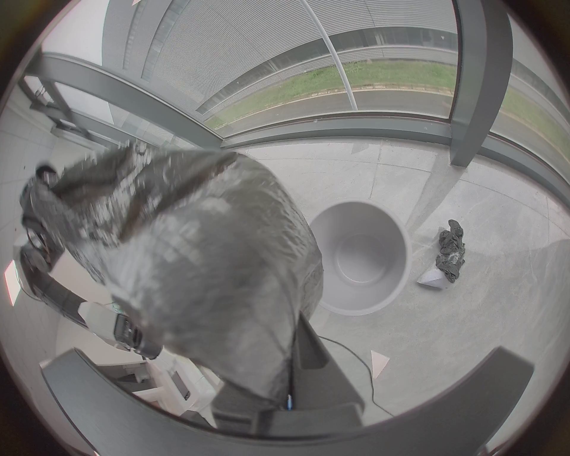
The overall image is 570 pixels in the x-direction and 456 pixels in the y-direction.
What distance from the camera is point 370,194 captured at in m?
0.489

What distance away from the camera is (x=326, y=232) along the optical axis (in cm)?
39.7

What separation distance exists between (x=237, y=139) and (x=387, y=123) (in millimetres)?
937

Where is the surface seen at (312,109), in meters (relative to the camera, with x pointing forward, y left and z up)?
(0.579, -0.122, 0.533)

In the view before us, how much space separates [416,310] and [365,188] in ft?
1.432

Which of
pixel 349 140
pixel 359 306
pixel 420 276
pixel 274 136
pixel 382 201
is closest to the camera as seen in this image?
pixel 359 306

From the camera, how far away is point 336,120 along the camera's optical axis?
1.849 ft

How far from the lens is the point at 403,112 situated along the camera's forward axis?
0.392m

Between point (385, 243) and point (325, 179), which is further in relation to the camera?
point (325, 179)

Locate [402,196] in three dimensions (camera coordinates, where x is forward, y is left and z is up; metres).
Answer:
(0.426, -0.388, 0.105)

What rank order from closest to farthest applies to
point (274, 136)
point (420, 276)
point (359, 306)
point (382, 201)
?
point (359, 306)
point (420, 276)
point (382, 201)
point (274, 136)

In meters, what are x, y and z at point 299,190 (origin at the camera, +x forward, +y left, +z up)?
(0.659, -0.063, 0.165)

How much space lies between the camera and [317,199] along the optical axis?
1.975 feet

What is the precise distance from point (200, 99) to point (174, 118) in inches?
11.85

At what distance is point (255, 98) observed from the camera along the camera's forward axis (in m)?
0.593

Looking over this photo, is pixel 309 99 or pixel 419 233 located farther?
pixel 309 99

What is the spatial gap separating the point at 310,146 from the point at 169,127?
3.145ft

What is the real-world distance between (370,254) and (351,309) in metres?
0.246

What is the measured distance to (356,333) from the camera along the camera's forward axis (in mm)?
422

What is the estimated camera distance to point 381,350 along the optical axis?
1.189 ft

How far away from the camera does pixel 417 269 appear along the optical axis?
0.364 metres

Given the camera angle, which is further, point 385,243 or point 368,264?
point 368,264

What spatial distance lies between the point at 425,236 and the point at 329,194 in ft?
1.196
